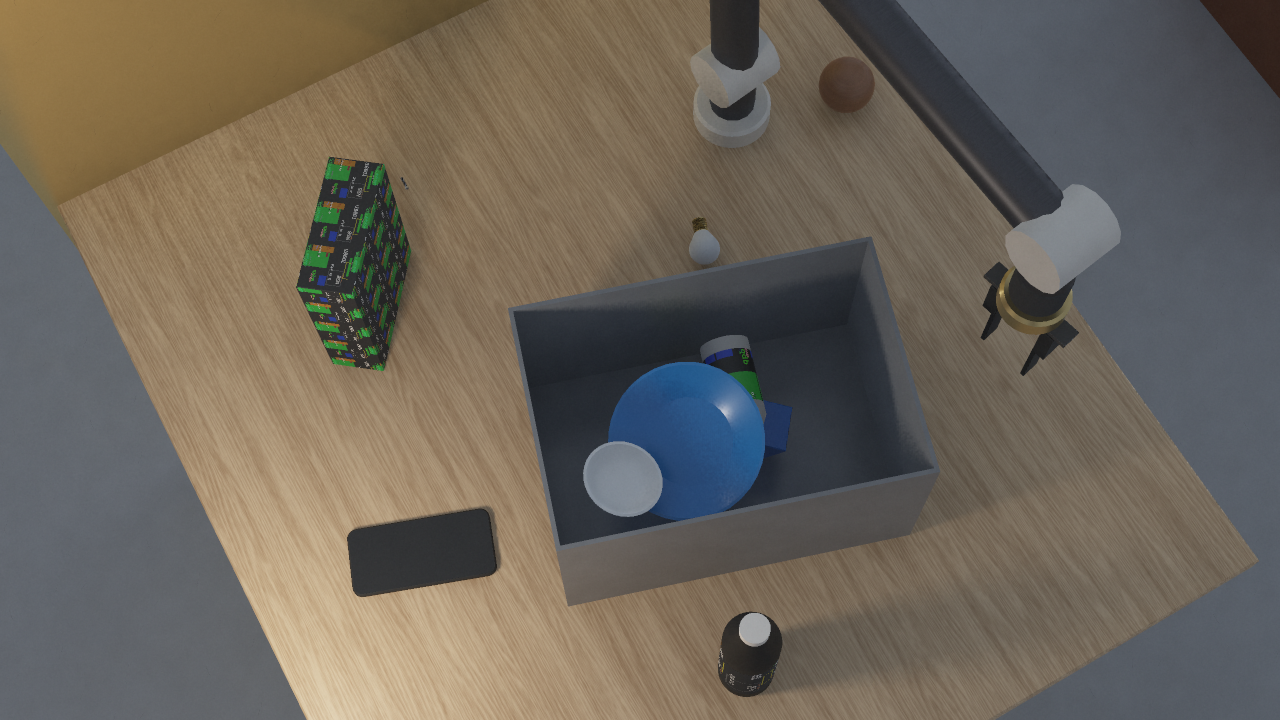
The straight-line distance between the plate at (693, 436) and the phone at (421, 552) is 0.3 meters.
The plate at (693, 436) has a depth from the camera of 1.7 meters.
Given the bottle at (749, 653) and the bulb, the farther one from the lens is the bulb.
The camera sees the phone at a depth of 1.8 meters.
